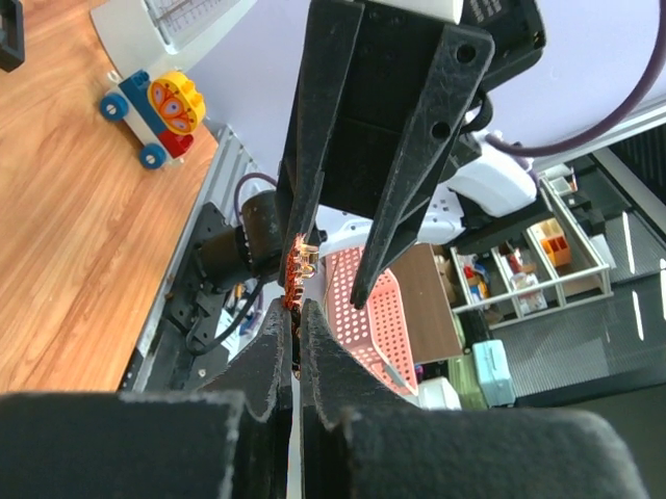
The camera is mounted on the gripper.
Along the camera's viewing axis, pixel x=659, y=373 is 12.5 feet out.
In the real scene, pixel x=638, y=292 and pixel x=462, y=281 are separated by 5.1 feet, point to point.
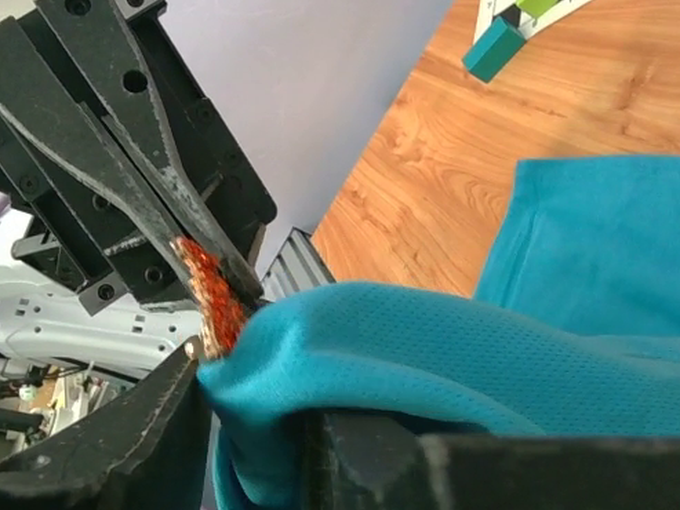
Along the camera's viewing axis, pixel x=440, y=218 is 1.9 feet out.
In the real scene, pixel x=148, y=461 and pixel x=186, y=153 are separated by 0.5 feet, point to point.
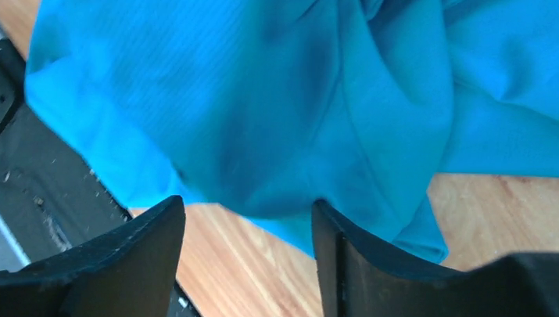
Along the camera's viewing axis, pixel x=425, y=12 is 0.4 feet out.
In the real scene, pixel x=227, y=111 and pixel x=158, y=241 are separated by 0.2 feet, point to point.
